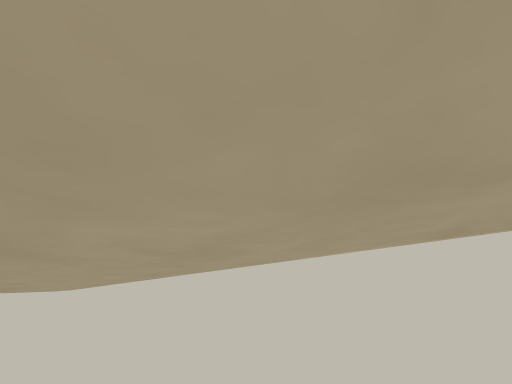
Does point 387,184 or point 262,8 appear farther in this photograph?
point 387,184

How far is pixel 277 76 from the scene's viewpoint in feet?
0.628

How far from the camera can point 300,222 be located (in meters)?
0.619

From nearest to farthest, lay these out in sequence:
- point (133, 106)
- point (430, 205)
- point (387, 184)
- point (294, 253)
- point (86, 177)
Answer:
point (133, 106)
point (86, 177)
point (387, 184)
point (430, 205)
point (294, 253)

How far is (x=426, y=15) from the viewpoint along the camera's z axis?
0.514 feet

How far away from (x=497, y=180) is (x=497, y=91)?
0.978ft

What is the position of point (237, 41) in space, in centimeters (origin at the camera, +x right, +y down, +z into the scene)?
(-1.0, -8.4, 16.2)

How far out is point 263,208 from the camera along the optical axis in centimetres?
49.0

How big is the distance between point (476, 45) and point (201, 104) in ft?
0.593

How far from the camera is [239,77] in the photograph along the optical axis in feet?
0.621

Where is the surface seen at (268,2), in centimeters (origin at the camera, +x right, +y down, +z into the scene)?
(0.6, -9.2, 14.2)

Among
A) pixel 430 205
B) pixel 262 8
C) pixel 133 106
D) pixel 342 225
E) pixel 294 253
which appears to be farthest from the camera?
pixel 294 253

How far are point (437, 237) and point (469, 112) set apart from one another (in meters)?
0.957

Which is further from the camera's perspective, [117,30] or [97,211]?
[97,211]

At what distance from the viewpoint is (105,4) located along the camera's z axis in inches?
5.35

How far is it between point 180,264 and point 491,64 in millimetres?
1136

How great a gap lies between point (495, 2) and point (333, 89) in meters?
0.093

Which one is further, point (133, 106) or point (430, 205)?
point (430, 205)

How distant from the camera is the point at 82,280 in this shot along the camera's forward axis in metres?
1.461

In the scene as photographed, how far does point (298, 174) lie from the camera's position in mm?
358

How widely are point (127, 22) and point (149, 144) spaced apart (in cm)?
12.6

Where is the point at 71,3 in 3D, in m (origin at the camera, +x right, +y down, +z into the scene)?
(-0.085, -0.086, 0.134)

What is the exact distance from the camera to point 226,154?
291 millimetres
